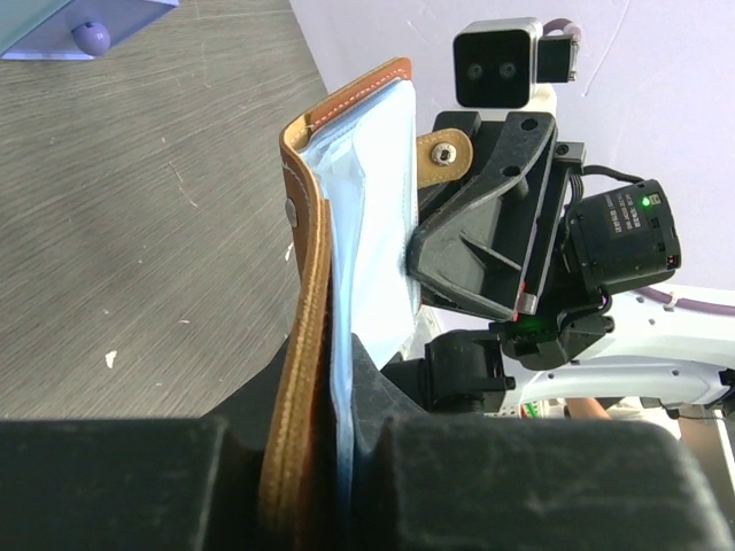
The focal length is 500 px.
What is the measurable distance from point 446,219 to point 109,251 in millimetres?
210

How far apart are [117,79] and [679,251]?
370 mm

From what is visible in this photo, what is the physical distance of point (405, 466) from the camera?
3.5 cm

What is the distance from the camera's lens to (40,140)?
265 millimetres

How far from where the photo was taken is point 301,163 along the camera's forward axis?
4.25 inches

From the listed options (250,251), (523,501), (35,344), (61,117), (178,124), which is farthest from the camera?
(250,251)

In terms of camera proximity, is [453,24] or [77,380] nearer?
[77,380]

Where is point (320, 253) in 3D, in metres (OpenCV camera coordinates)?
(-0.009, -0.004, 0.091)

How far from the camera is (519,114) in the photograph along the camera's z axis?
0.245 m

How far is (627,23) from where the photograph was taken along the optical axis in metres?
0.607

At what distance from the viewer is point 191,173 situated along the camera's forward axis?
377mm

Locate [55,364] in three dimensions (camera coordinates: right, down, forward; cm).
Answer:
(-16.1, 4.6, 24.2)

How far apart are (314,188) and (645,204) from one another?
25.7 cm

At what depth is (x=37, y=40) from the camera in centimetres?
25.5

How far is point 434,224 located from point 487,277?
0.169ft

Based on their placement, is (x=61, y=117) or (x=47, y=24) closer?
(x=47, y=24)

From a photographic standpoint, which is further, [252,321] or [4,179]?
[252,321]

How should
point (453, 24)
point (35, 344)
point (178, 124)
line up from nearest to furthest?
point (35, 344) → point (178, 124) → point (453, 24)

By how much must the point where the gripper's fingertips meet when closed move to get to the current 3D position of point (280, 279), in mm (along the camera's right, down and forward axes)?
(-67, -15, 308)

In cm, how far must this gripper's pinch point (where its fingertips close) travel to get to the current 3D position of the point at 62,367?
17.6

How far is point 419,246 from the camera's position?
17.7cm

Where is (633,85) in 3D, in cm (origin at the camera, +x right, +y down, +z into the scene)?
(32.7, -23.5, 63.4)

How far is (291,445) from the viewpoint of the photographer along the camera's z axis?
62mm

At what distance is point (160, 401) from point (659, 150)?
66.7 centimetres

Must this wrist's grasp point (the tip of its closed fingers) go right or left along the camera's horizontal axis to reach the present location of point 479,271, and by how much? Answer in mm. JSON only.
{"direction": "right", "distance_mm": 63}

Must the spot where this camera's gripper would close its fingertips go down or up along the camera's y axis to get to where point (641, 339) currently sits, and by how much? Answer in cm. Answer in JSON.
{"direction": "down", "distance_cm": 3.0}

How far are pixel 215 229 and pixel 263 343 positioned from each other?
0.102 meters
